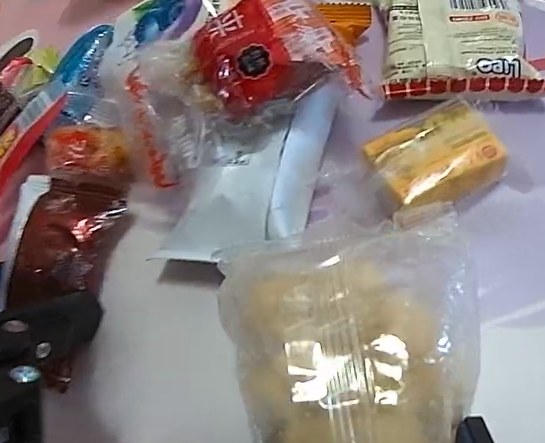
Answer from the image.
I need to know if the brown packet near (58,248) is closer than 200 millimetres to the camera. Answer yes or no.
Yes.
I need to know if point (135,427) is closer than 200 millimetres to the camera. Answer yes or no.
Yes.
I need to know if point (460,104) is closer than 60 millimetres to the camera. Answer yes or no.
No.
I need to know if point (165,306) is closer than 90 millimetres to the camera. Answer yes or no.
No.
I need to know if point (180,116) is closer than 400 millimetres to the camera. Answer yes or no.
Yes.
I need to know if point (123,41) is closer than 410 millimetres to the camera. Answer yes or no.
Yes.
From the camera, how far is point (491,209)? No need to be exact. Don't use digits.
One hundred forty-two millimetres.
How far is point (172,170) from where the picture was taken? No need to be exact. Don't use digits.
One hundred fifty-one millimetres.
